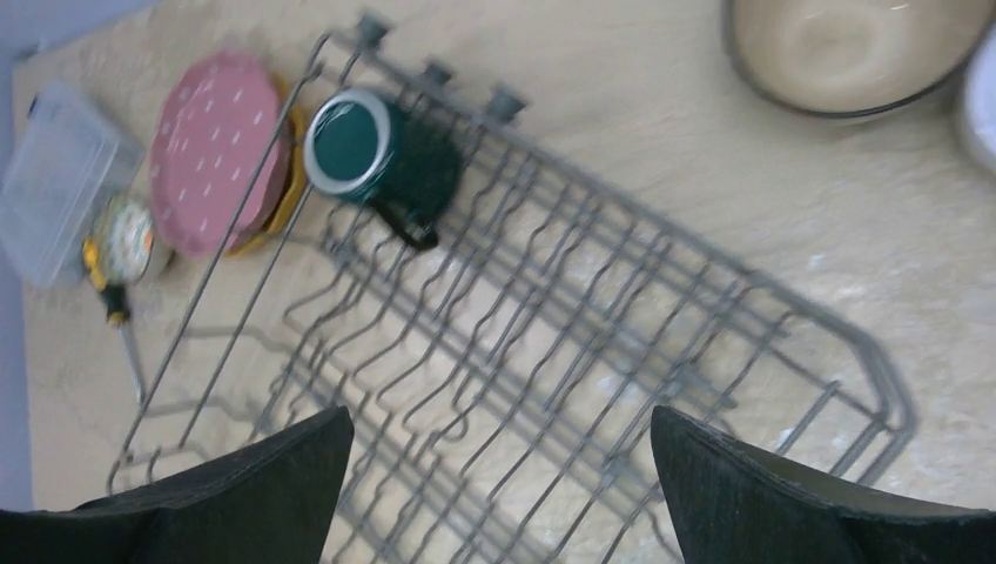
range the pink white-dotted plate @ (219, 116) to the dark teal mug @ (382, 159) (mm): 262
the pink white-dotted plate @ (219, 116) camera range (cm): 49
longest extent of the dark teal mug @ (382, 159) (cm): 11
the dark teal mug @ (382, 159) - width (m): 0.07
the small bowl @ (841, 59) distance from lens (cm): 32
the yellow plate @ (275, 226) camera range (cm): 47
